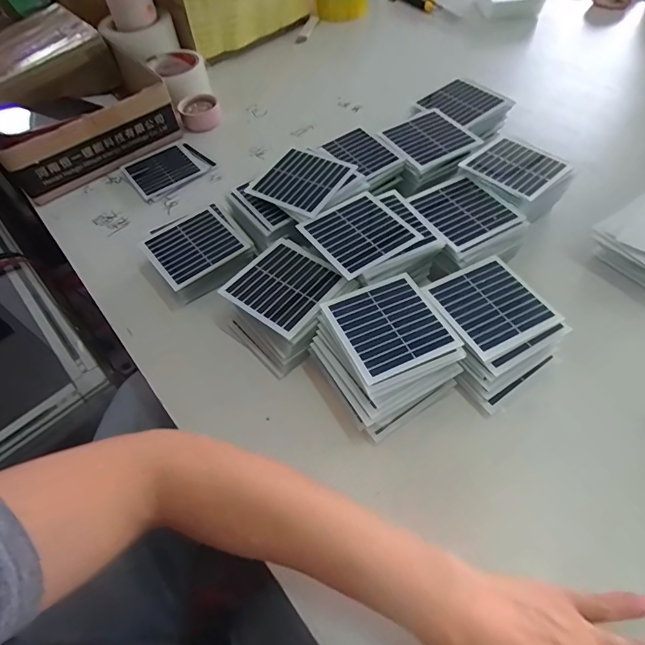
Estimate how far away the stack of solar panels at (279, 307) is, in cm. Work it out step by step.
Opposite edges: (270, 369), (356, 282)
Physical size ≈ 11.7 cm
Size in pixels = √((356 − 270)² + (369 − 282)²) = 122 px
Focal length ≈ 430 px
Distance = focal length × physical size ÷ size in pixels = 430 × 11.7 ÷ 122 = 41.2 cm
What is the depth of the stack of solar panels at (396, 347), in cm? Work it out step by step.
Opposite edges: (348, 293), (427, 408)
Physical size ≈ 12.1 cm
Size in pixels = √((427 − 348)² + (408 − 293)²) = 140 px
Distance = focal length × physical size ÷ size in pixels = 430 × 12.1 ÷ 140 = 37.2 cm
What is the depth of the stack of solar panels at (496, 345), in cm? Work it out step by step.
Opposite edges: (439, 279), (529, 379)
Physical size ≈ 12.0 cm
Size in pixels = √((529 − 439)² + (379 − 279)²) = 135 px
Distance = focal length × physical size ÷ size in pixels = 430 × 12.0 ÷ 135 = 38.2 cm
